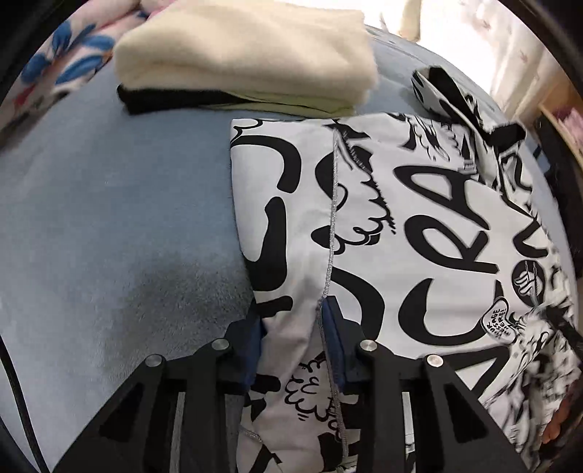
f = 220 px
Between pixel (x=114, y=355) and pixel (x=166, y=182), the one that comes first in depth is pixel (x=114, y=355).
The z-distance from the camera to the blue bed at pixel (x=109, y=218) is 116 mm.
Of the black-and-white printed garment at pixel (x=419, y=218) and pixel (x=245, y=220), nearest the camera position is pixel (x=245, y=220).
